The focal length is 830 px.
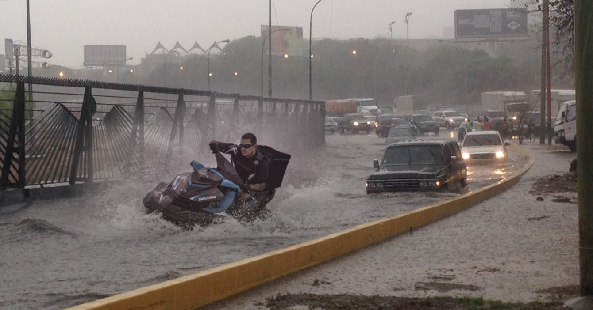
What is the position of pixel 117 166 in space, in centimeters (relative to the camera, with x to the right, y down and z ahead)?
(-399, 26, 1853)

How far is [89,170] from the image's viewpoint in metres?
17.3

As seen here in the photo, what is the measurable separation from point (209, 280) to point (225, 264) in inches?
54.5

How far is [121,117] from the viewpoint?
18766mm

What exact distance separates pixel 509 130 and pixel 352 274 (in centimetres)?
4598

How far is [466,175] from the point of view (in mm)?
22016

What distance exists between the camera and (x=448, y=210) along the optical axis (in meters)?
15.2

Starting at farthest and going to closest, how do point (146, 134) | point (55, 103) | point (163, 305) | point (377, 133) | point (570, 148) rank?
point (377, 133)
point (570, 148)
point (146, 134)
point (55, 103)
point (163, 305)

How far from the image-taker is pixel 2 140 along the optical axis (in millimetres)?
15266

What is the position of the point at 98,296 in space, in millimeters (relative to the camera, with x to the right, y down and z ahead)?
(-1852, 1322, 7793)

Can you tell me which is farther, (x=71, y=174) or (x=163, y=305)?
(x=71, y=174)

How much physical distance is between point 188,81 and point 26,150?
210 feet

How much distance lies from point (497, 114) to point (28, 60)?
4400 cm

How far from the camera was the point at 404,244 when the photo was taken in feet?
37.8

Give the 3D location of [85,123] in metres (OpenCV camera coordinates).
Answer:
(-4.32, -0.64, 17.08)

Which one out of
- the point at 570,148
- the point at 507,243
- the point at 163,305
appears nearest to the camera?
the point at 163,305

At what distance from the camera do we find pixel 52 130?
16.1 meters

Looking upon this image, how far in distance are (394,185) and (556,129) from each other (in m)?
21.9

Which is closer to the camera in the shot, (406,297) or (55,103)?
(406,297)

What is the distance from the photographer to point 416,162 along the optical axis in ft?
64.3

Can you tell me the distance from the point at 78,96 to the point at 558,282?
12708 millimetres

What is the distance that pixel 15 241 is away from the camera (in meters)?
11.5

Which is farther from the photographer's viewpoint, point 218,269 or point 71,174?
point 71,174
